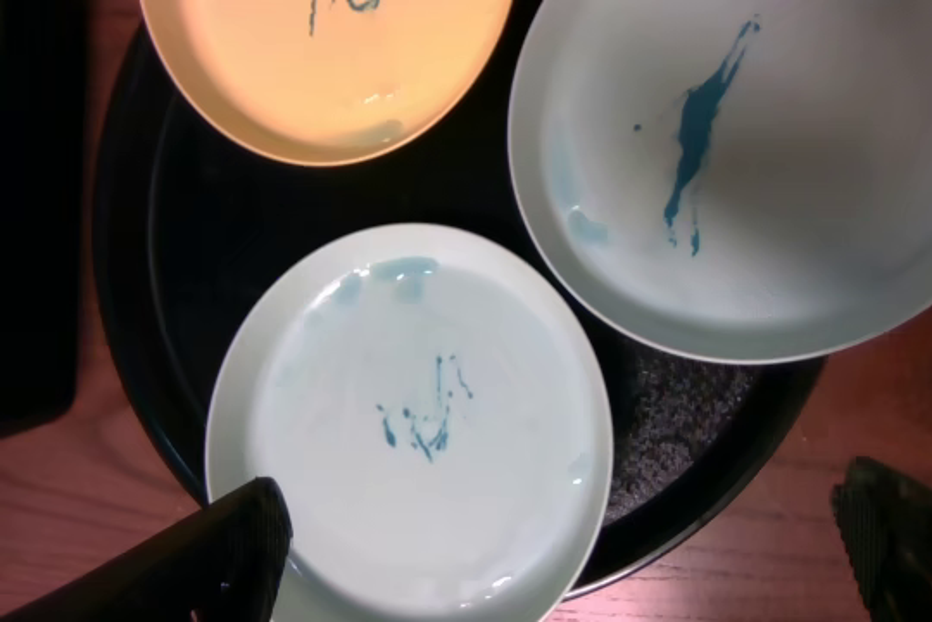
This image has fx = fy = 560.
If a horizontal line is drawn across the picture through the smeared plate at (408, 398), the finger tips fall below it.
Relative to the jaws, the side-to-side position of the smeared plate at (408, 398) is 2.5 inches to the left.
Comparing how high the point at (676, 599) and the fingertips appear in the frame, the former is lower.
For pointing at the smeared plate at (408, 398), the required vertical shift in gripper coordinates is down.
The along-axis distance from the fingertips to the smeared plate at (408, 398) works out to 5.5 inches.
